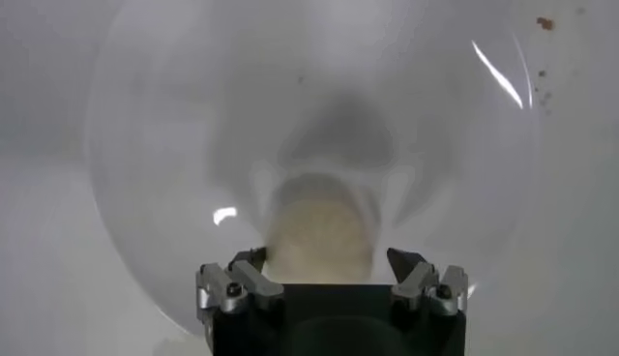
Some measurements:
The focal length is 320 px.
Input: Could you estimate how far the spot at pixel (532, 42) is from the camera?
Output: 0.25 m.
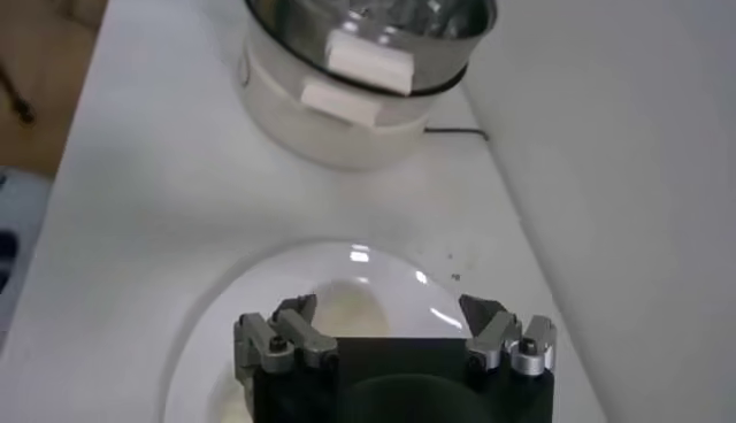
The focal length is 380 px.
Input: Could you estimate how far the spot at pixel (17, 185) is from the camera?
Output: 0.92 m.
